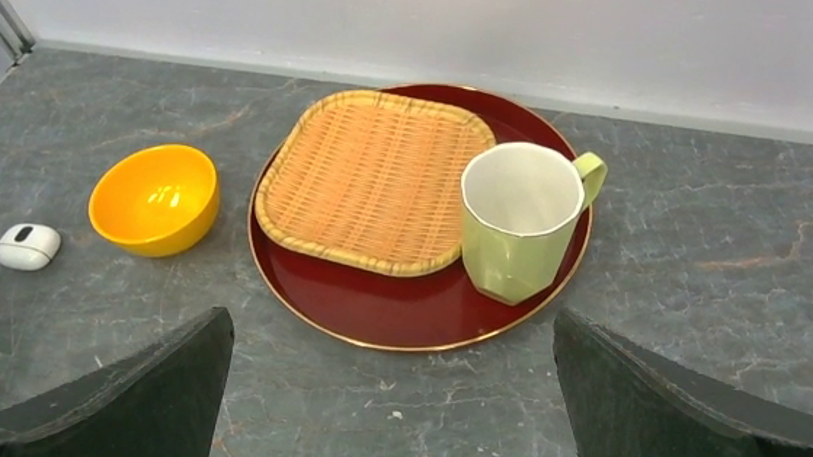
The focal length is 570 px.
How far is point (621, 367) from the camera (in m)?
0.105
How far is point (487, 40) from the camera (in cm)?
59.3
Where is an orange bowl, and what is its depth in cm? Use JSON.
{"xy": [154, 204], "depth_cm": 52.3}
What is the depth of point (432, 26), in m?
0.598
